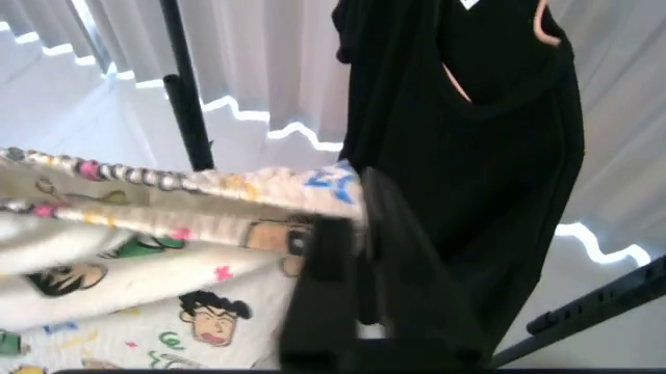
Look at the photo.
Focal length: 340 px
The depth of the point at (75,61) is 1.6 meters.
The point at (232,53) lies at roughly 1.3 meters from the camera.
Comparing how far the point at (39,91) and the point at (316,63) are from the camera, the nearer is the point at (316,63).
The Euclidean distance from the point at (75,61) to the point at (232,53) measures 0.8 meters.
